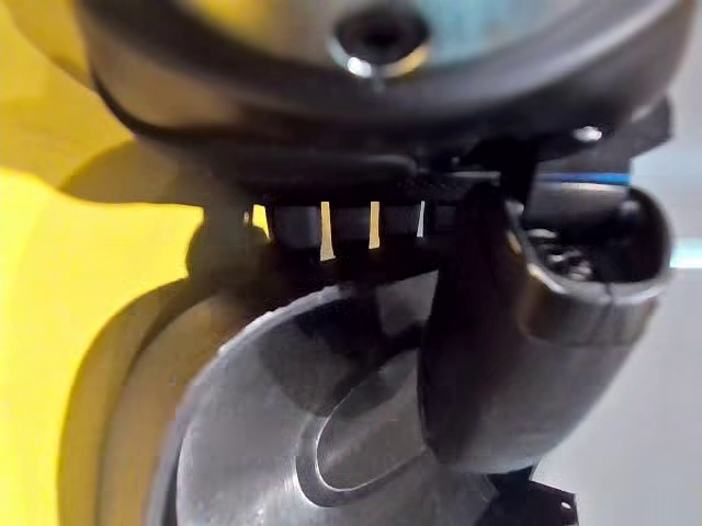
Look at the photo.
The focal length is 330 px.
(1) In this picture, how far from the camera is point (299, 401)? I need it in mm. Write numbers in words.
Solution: ninety-six millimetres
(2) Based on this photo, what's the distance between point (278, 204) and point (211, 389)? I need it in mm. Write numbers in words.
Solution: forty-eight millimetres
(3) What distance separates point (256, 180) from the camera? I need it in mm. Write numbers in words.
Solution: seventy-five millimetres
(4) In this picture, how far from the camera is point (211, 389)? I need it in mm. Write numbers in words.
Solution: sixty-six millimetres
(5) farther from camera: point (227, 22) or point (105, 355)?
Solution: point (105, 355)
